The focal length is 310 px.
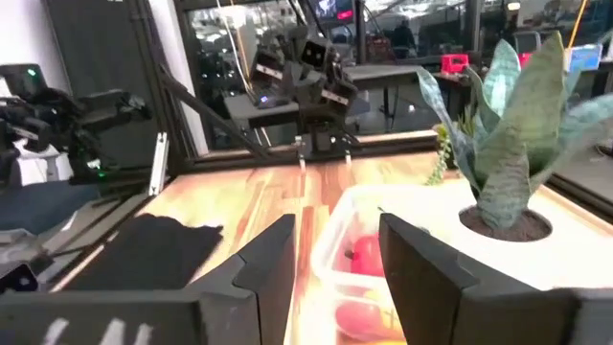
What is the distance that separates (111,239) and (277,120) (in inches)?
28.99

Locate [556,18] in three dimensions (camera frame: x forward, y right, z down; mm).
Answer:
(2704, 2132, -1358)

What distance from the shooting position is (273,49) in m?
0.53

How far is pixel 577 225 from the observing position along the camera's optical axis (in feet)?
1.33

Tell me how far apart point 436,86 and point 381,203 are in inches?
5.83

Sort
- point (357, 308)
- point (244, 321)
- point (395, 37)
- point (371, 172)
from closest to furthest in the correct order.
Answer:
1. point (244, 321)
2. point (357, 308)
3. point (371, 172)
4. point (395, 37)

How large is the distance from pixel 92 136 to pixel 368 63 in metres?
1.35

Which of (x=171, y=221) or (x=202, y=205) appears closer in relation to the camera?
(x=171, y=221)

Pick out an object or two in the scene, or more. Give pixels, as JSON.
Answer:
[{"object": "tupperware", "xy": [377, 273]}]

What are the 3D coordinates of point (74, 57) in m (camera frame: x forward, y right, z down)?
(2.444, -1.901, -0.917)

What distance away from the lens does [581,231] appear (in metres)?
0.39

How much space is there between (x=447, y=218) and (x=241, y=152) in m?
0.59

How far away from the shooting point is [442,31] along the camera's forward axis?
2990 mm

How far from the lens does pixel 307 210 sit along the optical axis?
0.52m

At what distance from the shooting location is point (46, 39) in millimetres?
2276

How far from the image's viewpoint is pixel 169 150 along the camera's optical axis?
728 mm

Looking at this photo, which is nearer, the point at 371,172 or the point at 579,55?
the point at 371,172

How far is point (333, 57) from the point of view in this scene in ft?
1.82
